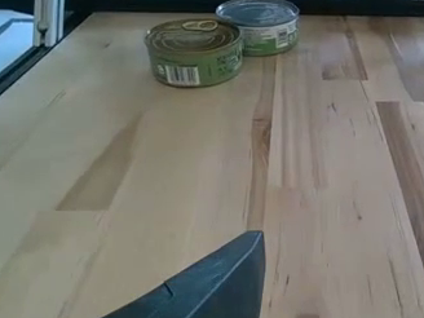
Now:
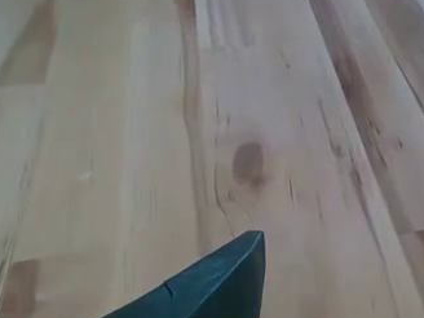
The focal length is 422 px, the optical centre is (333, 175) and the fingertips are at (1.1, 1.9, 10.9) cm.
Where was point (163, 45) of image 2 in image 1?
[231, 180]
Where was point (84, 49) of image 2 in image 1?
[154, 177]
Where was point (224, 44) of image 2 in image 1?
[294, 185]
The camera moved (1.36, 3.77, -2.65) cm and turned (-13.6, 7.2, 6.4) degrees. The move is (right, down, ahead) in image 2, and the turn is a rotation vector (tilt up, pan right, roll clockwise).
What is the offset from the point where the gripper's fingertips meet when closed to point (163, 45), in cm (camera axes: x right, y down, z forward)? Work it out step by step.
Same point in image 1: (231, 180)
Lens distortion: small
Corrected for the turn = (231, 180) rotated by (13.6, -7.2, -6.4) degrees = (165, 92)
Disparity in y = 92 - 45 = 47 px
Pixels from centre = 92 - 175 = -83 px
Depth = (focal length * move down - pixels from centre * move ahead) / disparity = (422 * 3.77 - (-83) * (-2.65)) / 47 = (1590.94 - 219.95) / 47 = 1370.99 / 47 = 29.2 cm
Right of the camera = (x - centre x) * depth / focal length = (163 - 333) * 29.2 / 422 = -11.8 cm
Down from the camera = (y - centre y) * depth / focal length = (45 - 175) * 29.2 / 422 = -9.0 cm
Offset = (right, down, depth) - fingertips = (-11.8, -9.0, 29.2) - (1.1, 1.9, 10.9) = (-12.9, -10.9, 18.3) cm
If I closed now, would that point be between the fingertips? no
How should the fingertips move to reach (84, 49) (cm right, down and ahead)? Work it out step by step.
Same point in image 1: (154, 177)
Lens distortion: small
Corrected for the turn = (154, 177) rotated by (13.6, -7.2, -6.4) degrees = (78, 97)
Disparity in y = 97 - 49 = 48 px
Pixels from centre = 97 - 175 = -78 px
Depth = (focal length * move down - pixels from centre * move ahead) / disparity = (422 * 3.77 - (-78) * (-2.65)) / 48 = (1590.94 - 206.7) / 48 = 1384.24 / 48 = 28.8 cm
Right of the camera: about -17.2 cm
Down from the camera: about -8.7 cm
Offset = (right, down, depth) - fingertips = (-17.2, -8.7, 28.8) - (1.1, 1.9, 10.9) = (-18.3, -10.6, 17.9) cm
If I closed now, would that point be between the fingertips? no
